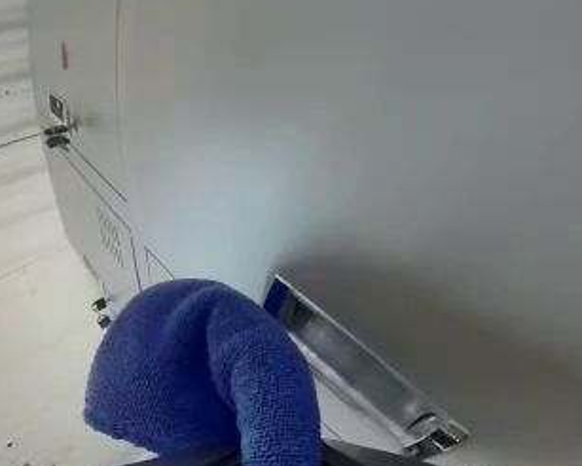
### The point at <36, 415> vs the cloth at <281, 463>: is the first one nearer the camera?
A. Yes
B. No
B

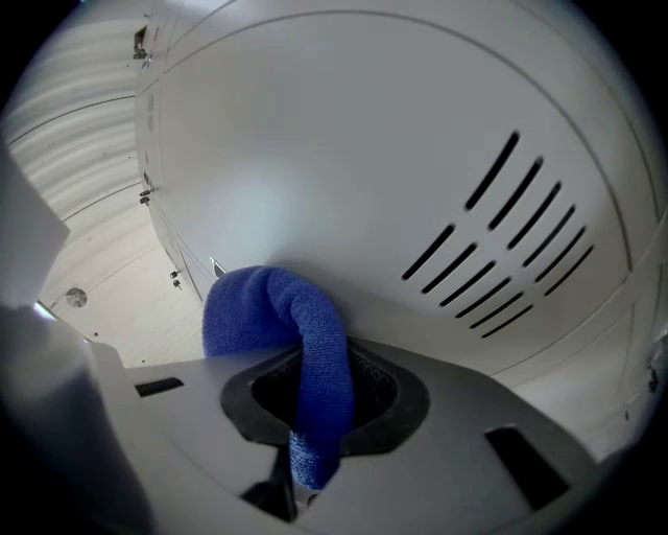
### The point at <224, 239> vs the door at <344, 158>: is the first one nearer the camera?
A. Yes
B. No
B

